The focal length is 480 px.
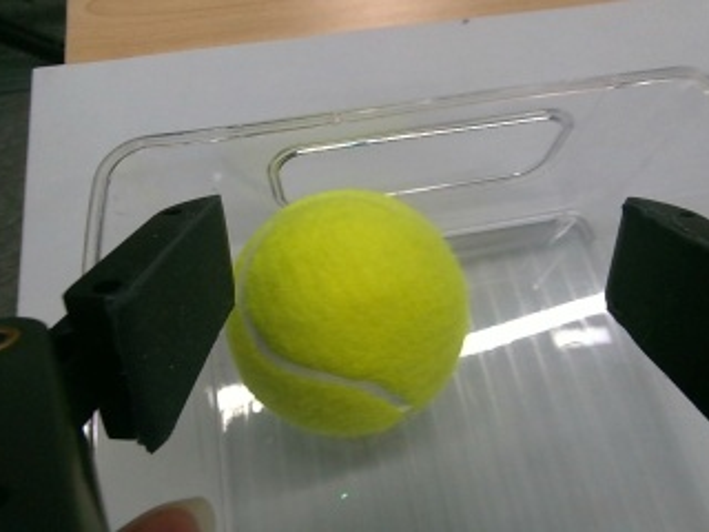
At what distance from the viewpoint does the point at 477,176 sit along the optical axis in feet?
0.65

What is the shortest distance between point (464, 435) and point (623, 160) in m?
0.12

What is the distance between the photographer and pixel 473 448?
0.16 m

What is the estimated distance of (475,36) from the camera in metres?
0.23

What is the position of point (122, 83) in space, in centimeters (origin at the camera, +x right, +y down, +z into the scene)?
(-10.5, -8.3, 22.7)

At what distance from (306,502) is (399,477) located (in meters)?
0.03

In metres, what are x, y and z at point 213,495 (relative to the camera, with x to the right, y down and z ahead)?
(-0.044, 0.072, 0.154)

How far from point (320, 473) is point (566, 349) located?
0.10 meters

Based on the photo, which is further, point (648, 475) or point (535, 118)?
point (648, 475)

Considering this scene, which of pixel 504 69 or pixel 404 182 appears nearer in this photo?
pixel 404 182

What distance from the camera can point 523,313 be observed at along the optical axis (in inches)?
6.91

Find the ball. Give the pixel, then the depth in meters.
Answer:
(351, 311), 0.116 meters

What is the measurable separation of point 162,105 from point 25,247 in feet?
0.27

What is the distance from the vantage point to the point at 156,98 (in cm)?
22.3

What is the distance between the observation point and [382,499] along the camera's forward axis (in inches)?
6.00

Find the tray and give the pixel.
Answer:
(685, 123)

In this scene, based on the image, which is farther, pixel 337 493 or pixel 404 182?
pixel 404 182

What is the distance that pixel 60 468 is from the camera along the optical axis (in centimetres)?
5.0

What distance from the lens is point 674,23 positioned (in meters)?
0.24
